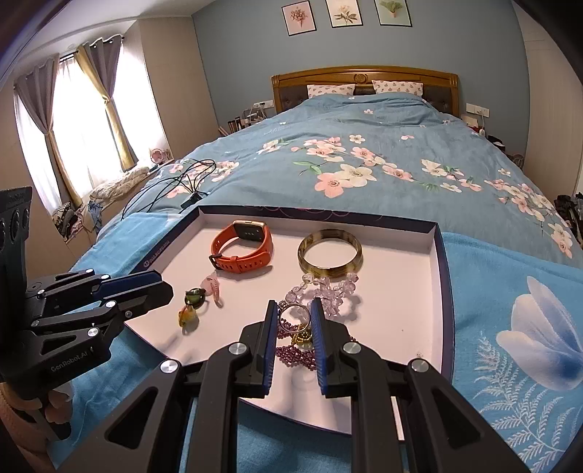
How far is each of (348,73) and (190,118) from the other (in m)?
1.794

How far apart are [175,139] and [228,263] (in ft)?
8.225

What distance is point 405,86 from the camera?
1.253m

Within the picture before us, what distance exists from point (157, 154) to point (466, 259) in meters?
2.712

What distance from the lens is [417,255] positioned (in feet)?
0.641

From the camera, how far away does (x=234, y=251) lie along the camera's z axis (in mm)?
246

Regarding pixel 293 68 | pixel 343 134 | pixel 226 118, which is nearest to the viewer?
pixel 343 134

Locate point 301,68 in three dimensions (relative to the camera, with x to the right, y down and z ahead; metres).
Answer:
(0.087, -1.812, 1.661)

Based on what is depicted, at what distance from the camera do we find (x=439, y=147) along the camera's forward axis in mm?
699

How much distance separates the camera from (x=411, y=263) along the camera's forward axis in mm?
190

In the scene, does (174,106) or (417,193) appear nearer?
(417,193)

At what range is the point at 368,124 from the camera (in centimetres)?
100.2

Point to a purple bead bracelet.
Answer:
(295, 355)

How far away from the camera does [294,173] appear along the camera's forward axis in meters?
0.486

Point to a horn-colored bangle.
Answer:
(329,250)

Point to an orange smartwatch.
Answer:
(242,250)

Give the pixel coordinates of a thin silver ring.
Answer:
[293,317]

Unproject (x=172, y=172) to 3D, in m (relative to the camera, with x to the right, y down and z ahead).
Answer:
(-0.567, -0.378, 0.903)

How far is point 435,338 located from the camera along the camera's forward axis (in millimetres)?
128

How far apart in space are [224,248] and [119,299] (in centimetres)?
15.0

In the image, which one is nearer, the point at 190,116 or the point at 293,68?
the point at 293,68
